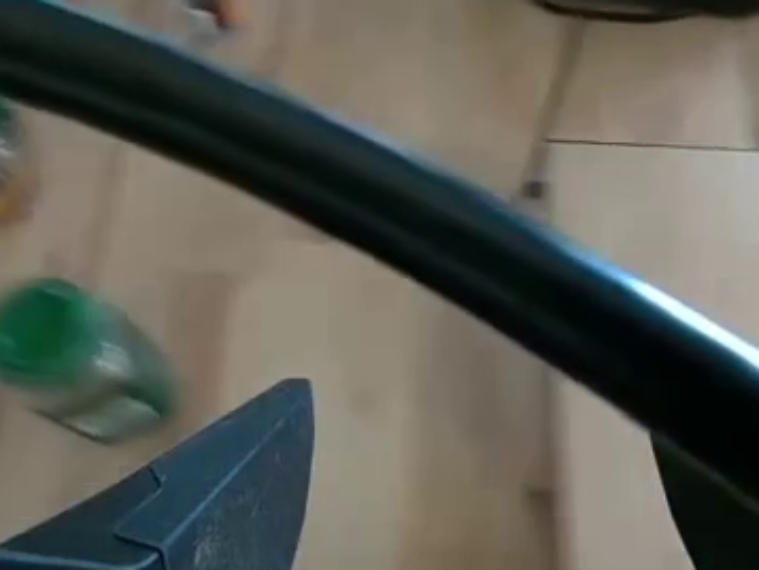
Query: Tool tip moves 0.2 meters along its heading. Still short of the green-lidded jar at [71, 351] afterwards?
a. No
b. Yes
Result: a. No
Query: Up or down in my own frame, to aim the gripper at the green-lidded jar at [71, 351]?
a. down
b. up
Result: a. down
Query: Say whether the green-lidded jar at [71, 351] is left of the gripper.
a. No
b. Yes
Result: b. Yes
